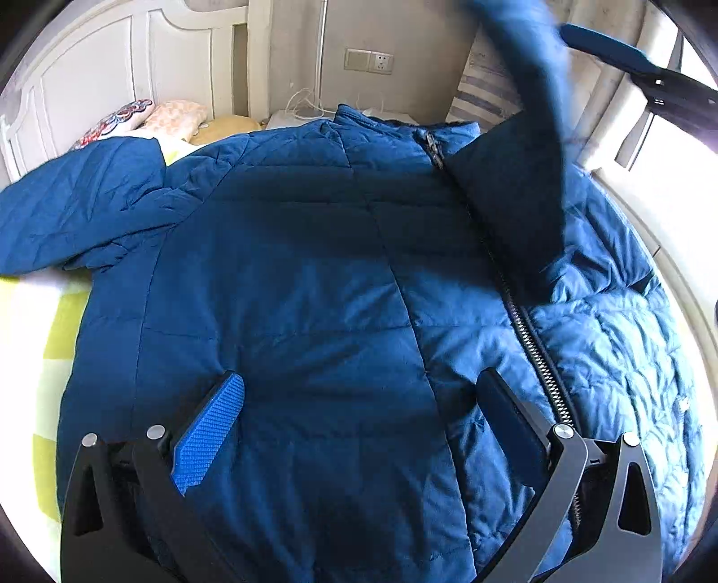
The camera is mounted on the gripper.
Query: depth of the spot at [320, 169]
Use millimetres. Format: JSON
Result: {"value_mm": 208}
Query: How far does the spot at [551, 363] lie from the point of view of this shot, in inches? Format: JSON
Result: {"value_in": 4.7}
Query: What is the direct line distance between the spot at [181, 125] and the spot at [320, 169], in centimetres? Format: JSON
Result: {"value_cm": 69.4}
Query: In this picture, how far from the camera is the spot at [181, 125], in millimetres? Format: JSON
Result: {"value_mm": 546}
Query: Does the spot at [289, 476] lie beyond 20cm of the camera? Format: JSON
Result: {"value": false}
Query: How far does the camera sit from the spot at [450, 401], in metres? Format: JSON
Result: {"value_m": 0.109}
